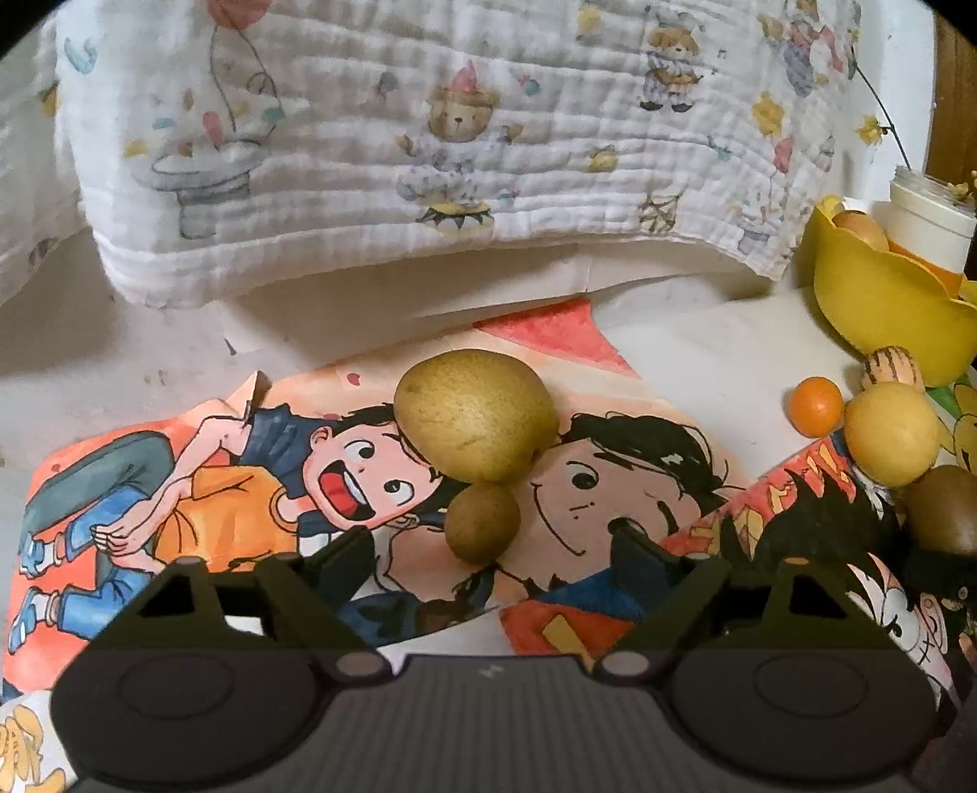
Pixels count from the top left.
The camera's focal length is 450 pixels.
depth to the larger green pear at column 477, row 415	16.5 centimeters.
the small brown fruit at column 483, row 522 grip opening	3.1 centimeters.
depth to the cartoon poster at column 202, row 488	18.0 centimeters.
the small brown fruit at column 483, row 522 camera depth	15.7 centimeters.
